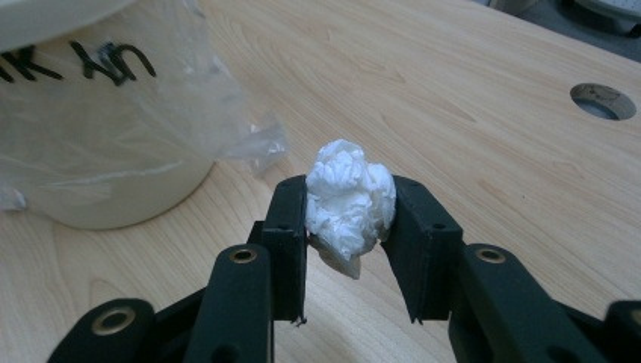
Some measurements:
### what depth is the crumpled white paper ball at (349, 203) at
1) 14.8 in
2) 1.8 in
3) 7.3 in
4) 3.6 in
4

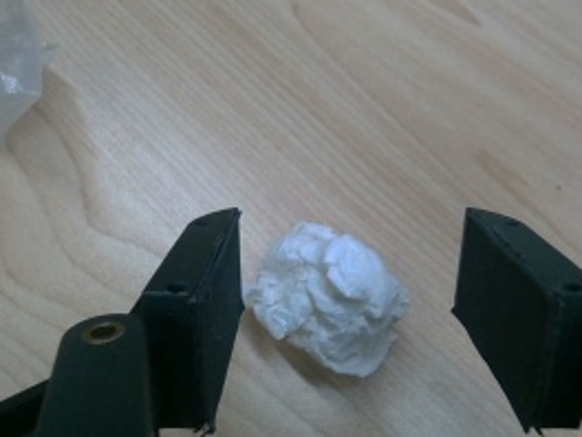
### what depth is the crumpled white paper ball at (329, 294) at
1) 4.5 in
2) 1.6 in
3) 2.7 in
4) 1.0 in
1

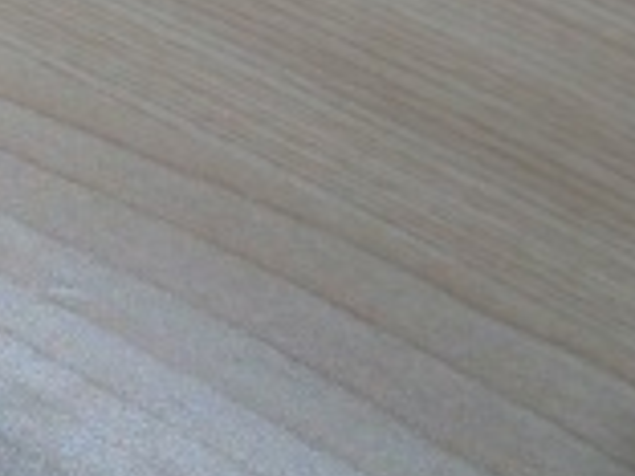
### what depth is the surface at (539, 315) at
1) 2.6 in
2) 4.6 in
2

